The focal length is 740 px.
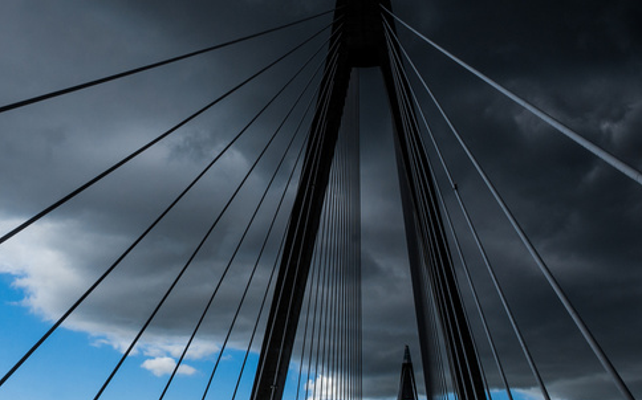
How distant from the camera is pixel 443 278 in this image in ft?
87.1

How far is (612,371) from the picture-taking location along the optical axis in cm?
988

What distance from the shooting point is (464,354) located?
26853mm

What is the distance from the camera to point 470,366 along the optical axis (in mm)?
26713

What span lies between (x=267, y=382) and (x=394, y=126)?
10.2 meters

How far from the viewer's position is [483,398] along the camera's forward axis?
2751 centimetres

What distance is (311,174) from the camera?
2482cm

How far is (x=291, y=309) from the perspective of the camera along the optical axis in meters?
24.0

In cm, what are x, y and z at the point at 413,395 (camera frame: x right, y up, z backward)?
(941, -1984, -7969)

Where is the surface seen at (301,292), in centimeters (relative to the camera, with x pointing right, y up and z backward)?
(-65, -294, -2473)

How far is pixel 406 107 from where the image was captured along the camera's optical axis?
24710 mm

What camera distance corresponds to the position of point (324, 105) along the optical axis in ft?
81.6

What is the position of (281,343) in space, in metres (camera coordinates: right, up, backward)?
(-1.25, -4.42, -23.82)
